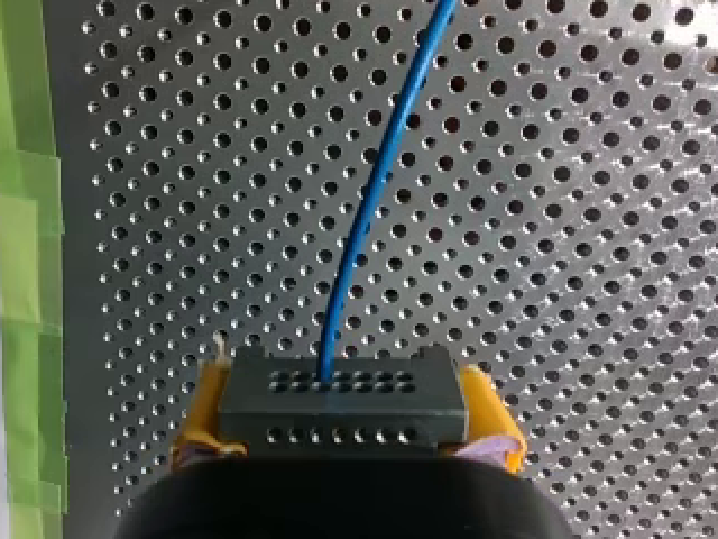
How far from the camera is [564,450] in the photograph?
426mm

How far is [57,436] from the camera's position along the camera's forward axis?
1.470 feet

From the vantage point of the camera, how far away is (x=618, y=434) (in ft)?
1.37

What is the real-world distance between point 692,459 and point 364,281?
9.10 inches

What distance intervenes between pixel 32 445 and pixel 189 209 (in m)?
0.21

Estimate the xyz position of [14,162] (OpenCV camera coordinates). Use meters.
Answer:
(-0.194, -0.060, 0.376)

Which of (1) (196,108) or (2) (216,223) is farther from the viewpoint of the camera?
(2) (216,223)

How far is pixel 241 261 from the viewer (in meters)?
0.39

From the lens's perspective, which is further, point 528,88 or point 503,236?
point 503,236

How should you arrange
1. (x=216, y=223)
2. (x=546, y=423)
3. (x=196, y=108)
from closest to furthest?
(x=196, y=108)
(x=216, y=223)
(x=546, y=423)

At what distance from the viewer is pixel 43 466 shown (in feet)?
1.50

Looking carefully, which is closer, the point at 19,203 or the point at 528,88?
the point at 528,88

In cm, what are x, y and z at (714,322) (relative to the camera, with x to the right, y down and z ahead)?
(19.8, 3.0, 38.7)

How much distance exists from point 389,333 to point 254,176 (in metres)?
0.12

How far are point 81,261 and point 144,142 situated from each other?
0.09m

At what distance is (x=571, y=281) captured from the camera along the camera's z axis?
1.276 ft

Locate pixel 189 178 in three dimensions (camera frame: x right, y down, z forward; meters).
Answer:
(-0.095, -0.051, 0.375)

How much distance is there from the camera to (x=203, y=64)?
349 millimetres

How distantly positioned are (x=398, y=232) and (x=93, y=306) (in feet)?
0.63

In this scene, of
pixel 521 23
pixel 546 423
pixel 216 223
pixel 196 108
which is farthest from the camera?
pixel 546 423

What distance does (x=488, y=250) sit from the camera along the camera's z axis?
0.38m

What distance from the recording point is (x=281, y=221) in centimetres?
38.0

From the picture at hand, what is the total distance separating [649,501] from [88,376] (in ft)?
1.21
